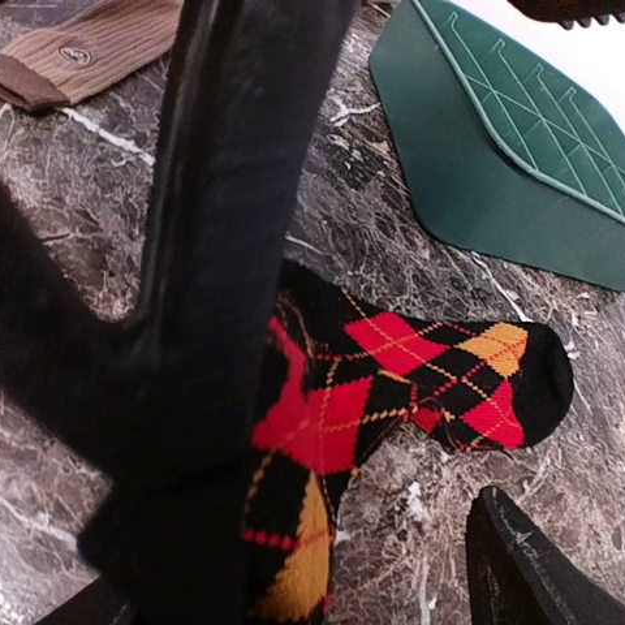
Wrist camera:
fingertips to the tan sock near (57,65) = left: 165 mm, then up: 132 mm, then forward: 179 mm
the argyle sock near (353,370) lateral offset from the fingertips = right: 6 mm
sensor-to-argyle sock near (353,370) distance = 191 mm
